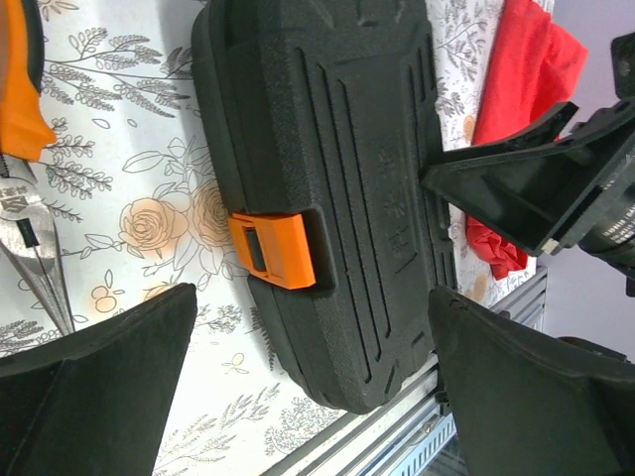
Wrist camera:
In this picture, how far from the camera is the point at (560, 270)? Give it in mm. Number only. 702
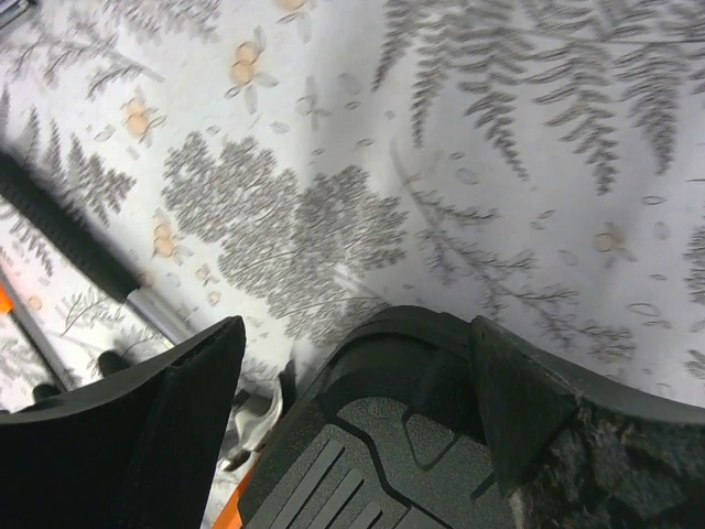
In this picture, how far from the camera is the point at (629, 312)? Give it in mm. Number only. 171
